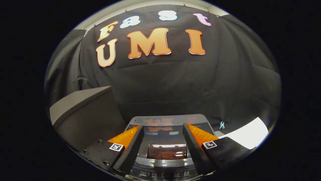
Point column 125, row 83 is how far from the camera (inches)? 27.5
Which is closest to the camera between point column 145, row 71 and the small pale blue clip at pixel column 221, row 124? point column 145, row 71
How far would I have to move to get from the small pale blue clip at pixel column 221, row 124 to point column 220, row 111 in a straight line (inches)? 13.2
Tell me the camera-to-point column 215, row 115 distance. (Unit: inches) 32.9
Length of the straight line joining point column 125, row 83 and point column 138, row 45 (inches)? 16.1
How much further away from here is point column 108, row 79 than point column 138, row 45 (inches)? 4.8
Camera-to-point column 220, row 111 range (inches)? 32.0
